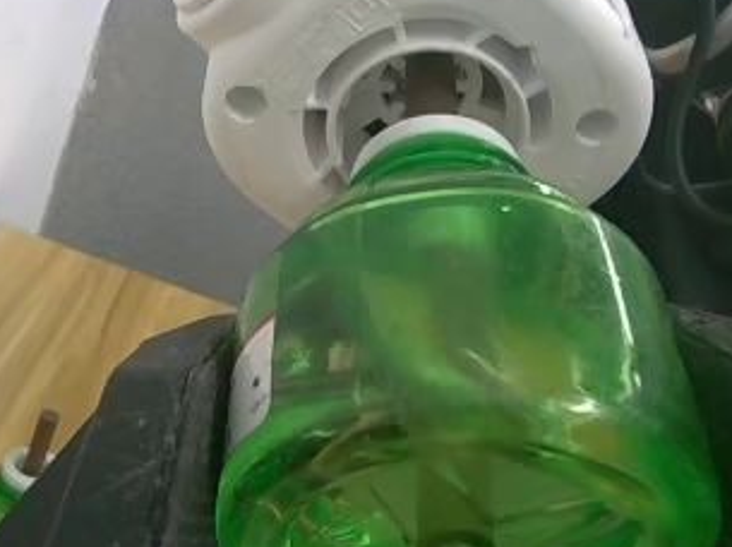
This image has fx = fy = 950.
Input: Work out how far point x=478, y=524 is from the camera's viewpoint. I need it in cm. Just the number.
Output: 7.7
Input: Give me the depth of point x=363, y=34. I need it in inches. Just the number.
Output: 4.4
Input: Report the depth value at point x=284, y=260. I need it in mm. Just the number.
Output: 83
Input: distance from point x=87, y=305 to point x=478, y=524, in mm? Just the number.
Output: 476
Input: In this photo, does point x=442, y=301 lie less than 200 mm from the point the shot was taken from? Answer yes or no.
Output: Yes.
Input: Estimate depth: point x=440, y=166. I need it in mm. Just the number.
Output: 91
